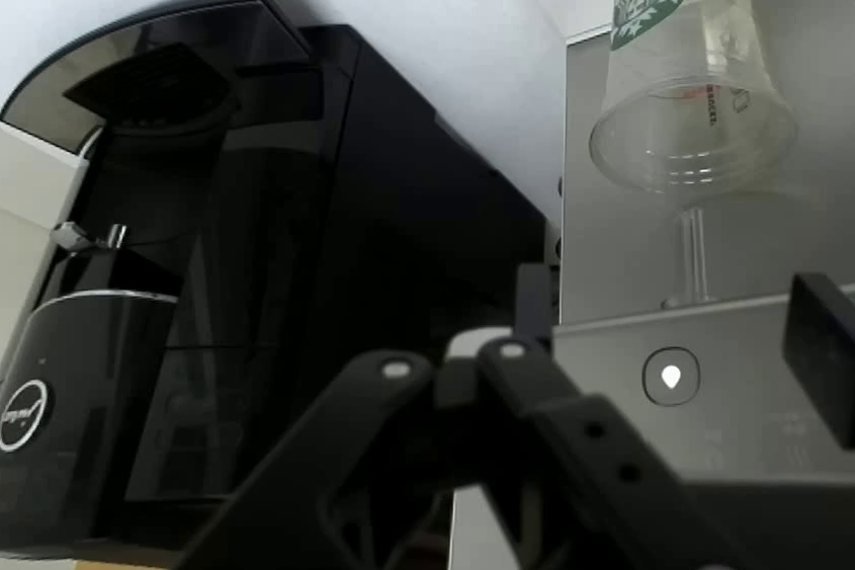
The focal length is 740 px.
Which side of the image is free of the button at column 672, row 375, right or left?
left
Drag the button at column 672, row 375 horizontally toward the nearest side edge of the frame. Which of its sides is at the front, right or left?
right
